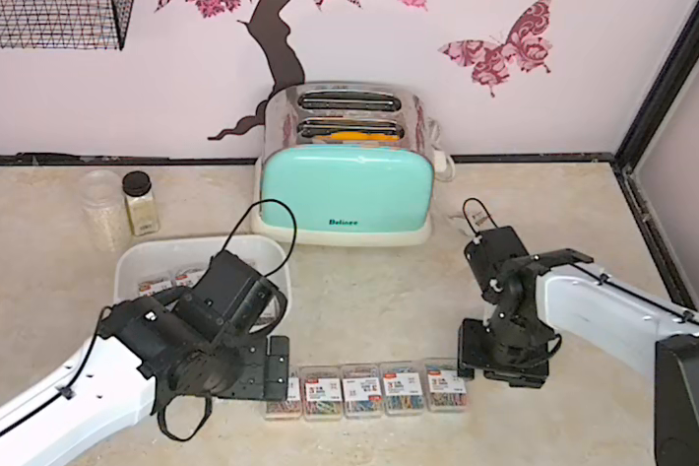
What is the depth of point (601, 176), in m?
1.22
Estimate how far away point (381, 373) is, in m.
0.96
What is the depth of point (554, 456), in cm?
90.5
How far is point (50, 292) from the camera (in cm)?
107.9
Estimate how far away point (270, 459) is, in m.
0.91
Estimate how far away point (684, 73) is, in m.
1.10
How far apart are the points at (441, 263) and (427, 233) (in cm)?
5.2
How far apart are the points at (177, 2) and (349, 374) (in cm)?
59.1
